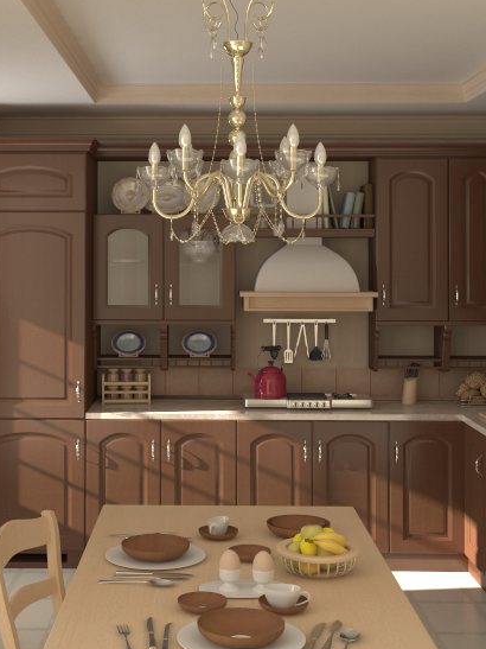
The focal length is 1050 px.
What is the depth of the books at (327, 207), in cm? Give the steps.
Edges: (327, 185), (327, 229)
Real size ≈ 25.2 cm
Size in the image = 229 - 185 = 44 px
Distance = focal length * real size / size in the image = 1050 * 25.2 / 44 = 601.4 cm
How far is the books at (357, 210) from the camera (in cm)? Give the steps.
Edges: (360, 191), (355, 228)
Real size ≈ 22.2 cm
Size in the image = sqrt((360 - 355)^2 + (228 - 191)^2) = 37 px
Distance = focal length * real size / size in the image = 1050 * 22.2 / 37 = 630.0 cm
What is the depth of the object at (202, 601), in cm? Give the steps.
Edges: (177, 602), (226, 602)
Real size ≈ 12.5 cm
Size in the image = 226 - 177 = 49 px
Distance = focal length * real size / size in the image = 1050 * 12.5 / 49 = 267.9 cm
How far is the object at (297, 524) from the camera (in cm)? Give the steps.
Edges: (267, 523), (329, 523)
Real size ≈ 20.0 cm
Size in the image = 329 - 267 = 62 px
Distance = focal length * real size / size in the image = 1050 * 20.0 / 62 = 338.7 cm
